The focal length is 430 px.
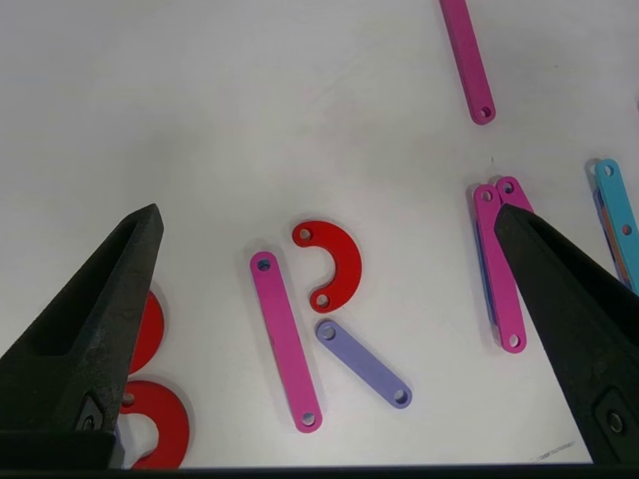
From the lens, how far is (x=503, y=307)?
332mm

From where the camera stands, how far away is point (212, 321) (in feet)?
1.002

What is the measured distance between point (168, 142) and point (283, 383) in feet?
0.637

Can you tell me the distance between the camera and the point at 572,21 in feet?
1.248

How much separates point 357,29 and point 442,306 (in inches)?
9.08

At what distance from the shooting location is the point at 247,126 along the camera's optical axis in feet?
1.061

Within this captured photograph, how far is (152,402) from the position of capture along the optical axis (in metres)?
0.289

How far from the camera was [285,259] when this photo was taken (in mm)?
318

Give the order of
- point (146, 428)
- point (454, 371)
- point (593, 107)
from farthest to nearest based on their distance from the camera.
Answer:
1. point (593, 107)
2. point (454, 371)
3. point (146, 428)

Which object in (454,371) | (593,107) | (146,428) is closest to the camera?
(146,428)

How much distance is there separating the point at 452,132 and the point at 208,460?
0.309 metres

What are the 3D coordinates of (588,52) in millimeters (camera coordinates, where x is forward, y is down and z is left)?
(380, -163, -233)

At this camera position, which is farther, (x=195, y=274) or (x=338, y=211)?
(x=338, y=211)

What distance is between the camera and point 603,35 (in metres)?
0.384

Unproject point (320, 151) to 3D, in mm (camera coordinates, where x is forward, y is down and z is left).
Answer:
(331, -68, 0)

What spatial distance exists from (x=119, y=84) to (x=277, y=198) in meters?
0.145

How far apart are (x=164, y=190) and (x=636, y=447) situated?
0.295 meters

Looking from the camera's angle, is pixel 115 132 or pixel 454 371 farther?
pixel 454 371

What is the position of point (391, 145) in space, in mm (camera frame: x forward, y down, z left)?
(341, -74, -56)

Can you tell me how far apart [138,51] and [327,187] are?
0.177m

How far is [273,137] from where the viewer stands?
32.6 cm

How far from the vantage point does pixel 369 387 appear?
32.0 cm

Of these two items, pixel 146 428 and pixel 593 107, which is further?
pixel 593 107
